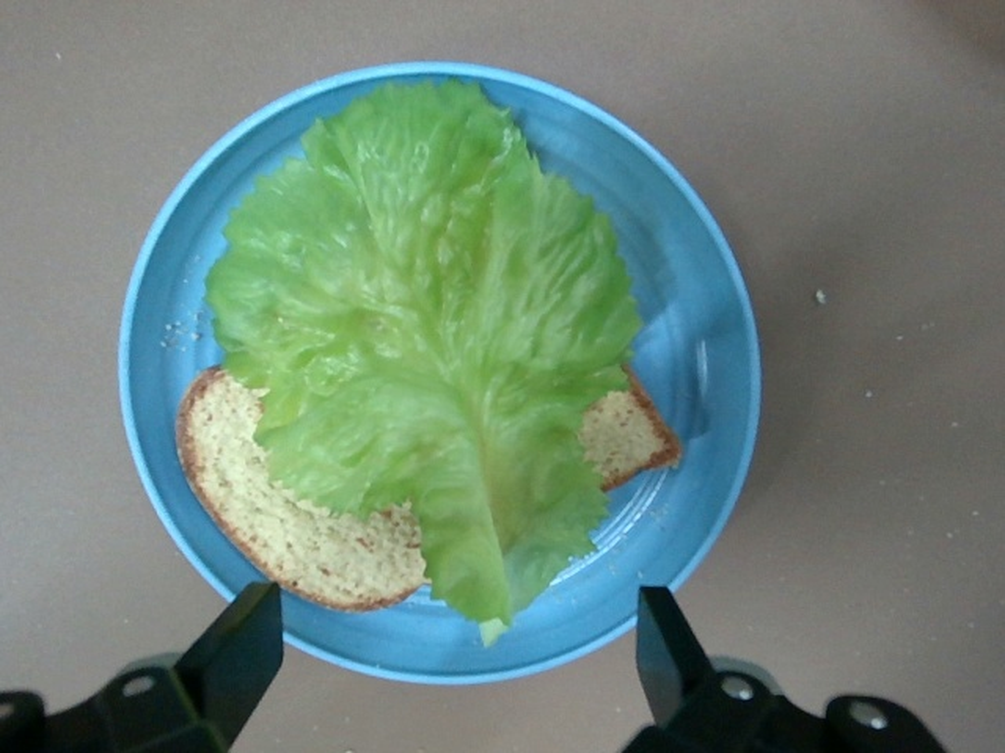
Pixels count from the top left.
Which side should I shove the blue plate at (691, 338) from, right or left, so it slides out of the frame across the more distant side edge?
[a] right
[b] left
[a] right

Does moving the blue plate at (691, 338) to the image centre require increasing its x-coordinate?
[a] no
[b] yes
[a] no

